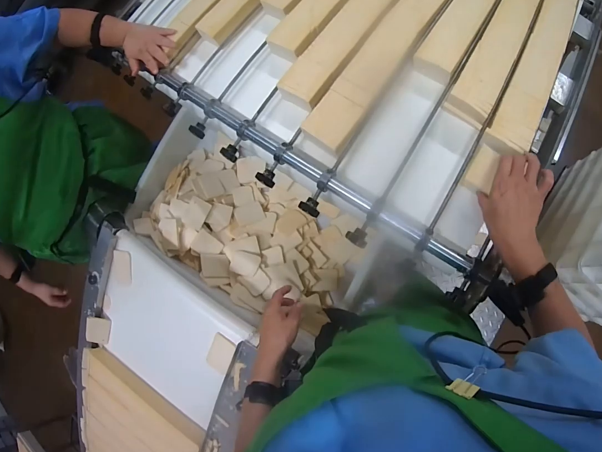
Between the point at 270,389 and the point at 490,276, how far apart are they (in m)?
0.39

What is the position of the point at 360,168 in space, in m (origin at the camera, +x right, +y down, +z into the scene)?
(0.099, -0.096, 0.565)

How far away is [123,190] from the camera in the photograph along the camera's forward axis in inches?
34.93

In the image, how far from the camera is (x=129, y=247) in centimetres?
73.2

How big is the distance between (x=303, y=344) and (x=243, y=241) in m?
0.29

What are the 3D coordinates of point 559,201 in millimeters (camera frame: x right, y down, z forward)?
(1098, -91, 1156)

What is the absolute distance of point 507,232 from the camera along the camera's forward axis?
0.40m

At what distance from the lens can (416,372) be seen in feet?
0.90

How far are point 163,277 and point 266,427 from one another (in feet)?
1.58

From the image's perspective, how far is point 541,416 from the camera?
0.17 m

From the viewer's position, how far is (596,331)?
4.762 ft

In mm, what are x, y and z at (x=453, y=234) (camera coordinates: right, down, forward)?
(249, 17, 521)

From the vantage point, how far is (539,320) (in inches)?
13.94

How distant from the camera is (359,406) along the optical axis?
265 mm

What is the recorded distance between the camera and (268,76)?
2.151 ft

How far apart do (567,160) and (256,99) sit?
161.8cm

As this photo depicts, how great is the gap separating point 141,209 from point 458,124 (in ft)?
2.72
